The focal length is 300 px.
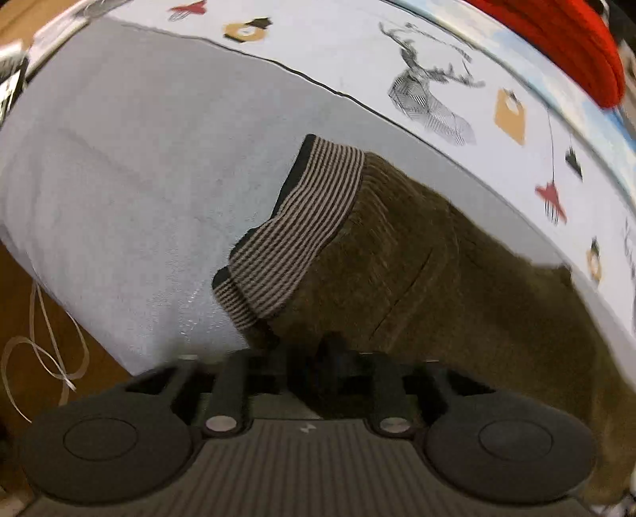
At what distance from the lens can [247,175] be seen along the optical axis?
24.9cm

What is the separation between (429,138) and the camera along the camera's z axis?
287mm

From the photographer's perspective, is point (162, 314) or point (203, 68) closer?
point (162, 314)

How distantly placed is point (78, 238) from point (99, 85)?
0.715ft

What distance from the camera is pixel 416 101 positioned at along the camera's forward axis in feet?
0.980

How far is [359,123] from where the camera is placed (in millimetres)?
277

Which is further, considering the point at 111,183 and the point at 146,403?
the point at 111,183

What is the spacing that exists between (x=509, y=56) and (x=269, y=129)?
522 mm

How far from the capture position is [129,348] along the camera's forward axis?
0.673 feet

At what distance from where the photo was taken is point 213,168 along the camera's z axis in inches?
9.70

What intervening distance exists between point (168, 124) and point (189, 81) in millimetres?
66

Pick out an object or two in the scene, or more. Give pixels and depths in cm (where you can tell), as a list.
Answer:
- pants (417, 263)
- white cover (358, 52): 30.7 cm
- grey sheet (139, 159): 24.0 cm
- deer (429, 96): 30.5 cm

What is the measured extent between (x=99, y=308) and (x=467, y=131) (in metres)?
0.437

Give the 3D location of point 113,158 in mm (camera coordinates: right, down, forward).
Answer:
(-201, -110, 237)

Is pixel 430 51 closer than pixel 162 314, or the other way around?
pixel 162 314

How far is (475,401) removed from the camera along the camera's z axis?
0.207ft

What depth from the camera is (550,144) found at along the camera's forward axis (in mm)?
332

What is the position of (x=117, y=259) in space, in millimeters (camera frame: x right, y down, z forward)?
(-169, -7, 219)
